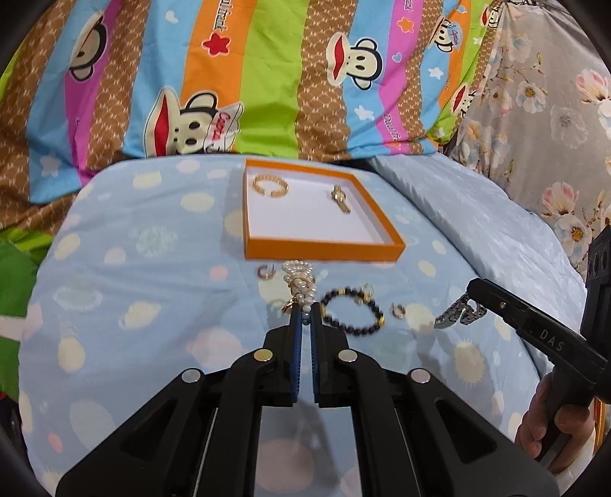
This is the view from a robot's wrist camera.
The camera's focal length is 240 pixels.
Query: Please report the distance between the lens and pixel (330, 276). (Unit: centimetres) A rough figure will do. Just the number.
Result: 26
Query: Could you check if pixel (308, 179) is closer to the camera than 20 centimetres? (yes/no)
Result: No
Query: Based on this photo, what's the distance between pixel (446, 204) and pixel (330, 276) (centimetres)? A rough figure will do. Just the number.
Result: 39
